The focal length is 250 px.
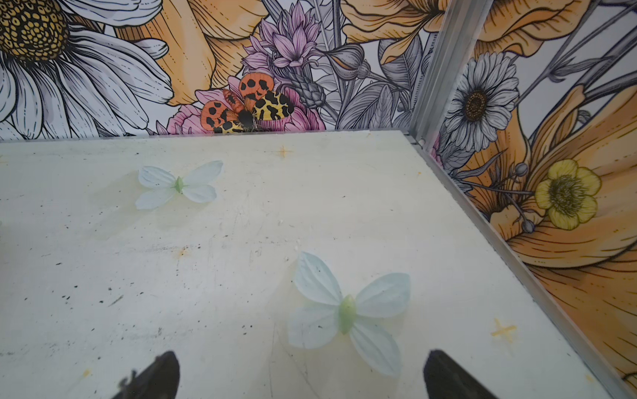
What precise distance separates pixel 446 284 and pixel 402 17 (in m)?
0.348

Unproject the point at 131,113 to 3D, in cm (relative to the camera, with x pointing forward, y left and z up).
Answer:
(38.5, 29.3, 12.5)

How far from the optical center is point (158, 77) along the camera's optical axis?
1.198ft

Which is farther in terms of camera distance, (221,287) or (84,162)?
(84,162)

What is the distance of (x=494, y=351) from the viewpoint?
18.7 centimetres

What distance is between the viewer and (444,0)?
382 mm

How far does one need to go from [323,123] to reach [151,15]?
0.894 feet

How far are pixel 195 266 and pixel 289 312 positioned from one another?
94 mm

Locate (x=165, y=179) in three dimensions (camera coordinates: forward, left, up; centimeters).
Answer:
(30.1, 19.0, 2.3)

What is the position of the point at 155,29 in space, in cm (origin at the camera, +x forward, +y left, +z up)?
(33.5, 21.6, 20.9)

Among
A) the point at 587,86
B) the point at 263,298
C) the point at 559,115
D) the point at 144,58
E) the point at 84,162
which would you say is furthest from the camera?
the point at 144,58

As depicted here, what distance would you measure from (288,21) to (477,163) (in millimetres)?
324

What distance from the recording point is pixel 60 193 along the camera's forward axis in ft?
0.887

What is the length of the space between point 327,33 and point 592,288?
0.409 metres

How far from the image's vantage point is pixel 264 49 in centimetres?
37.1

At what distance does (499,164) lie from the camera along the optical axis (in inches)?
13.68

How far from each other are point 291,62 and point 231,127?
0.139 metres

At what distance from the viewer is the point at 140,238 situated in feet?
0.766

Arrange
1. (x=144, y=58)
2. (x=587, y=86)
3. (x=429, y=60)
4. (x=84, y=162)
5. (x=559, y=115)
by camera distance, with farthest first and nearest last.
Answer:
1. (x=429, y=60)
2. (x=144, y=58)
3. (x=84, y=162)
4. (x=559, y=115)
5. (x=587, y=86)

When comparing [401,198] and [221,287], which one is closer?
[221,287]

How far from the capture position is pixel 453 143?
426 mm

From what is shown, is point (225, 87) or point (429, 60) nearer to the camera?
point (225, 87)

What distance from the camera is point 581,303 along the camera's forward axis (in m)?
0.259
